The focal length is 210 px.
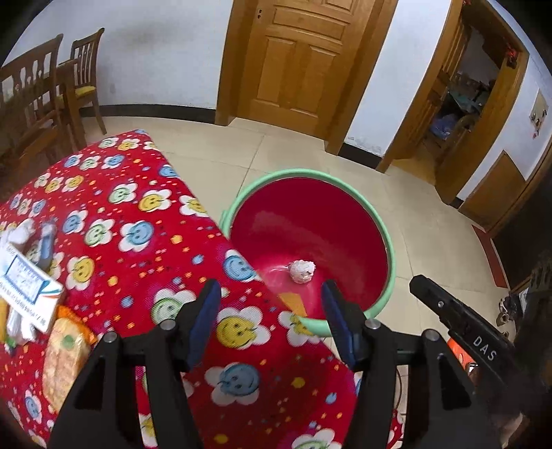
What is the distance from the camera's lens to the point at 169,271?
161 millimetres

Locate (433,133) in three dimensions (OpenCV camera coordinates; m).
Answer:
(2.440, -1.450, 2.313)

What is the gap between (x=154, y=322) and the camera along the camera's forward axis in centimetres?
13.3

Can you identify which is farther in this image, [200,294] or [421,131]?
[421,131]

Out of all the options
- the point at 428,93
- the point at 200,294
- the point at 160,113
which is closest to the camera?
the point at 200,294

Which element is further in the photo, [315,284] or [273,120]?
[273,120]

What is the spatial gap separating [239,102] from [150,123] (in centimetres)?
76.3

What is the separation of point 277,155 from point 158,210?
124.7 cm

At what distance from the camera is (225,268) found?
176mm

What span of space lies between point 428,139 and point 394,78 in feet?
7.700

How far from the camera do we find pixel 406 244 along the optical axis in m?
1.082

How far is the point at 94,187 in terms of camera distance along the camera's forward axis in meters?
0.199

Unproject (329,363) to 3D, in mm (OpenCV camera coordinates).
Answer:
(44, 105, 138)

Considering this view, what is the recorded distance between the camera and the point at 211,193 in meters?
1.017

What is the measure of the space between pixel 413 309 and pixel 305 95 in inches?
62.42

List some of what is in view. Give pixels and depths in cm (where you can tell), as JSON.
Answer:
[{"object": "white carton", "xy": [29, 286]}, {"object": "crumpled white paper ball", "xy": [303, 271], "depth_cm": 44.2}, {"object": "red basin", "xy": [345, 193], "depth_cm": 33.0}, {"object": "orange wrapper", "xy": [293, 302]}, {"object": "packet", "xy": [65, 359]}, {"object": "closed wooden door", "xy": [304, 58], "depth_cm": 115.6}]

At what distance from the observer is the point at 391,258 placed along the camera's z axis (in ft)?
0.858

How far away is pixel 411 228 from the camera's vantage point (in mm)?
1184
